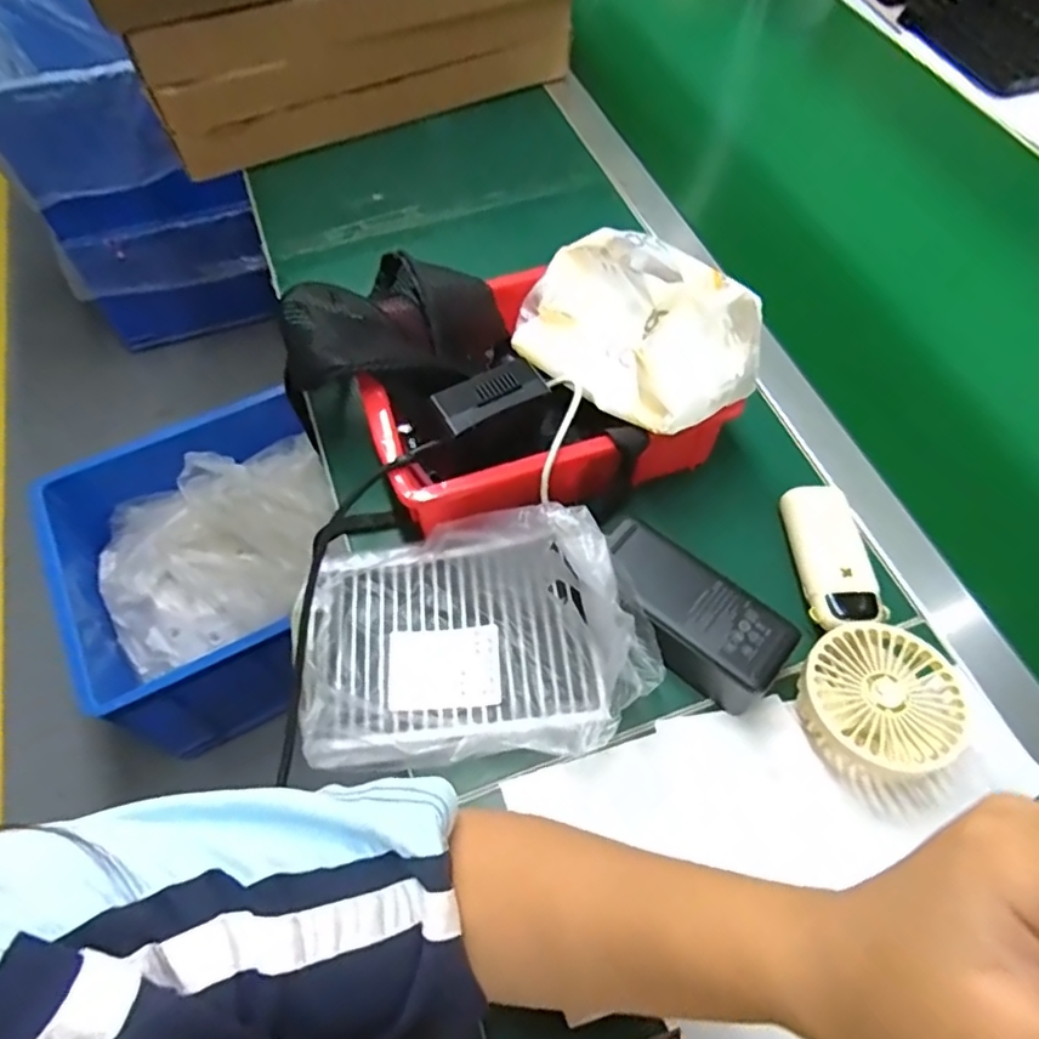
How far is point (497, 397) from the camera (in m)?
0.42
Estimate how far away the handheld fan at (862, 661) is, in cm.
43.2
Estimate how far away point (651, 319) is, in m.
0.41
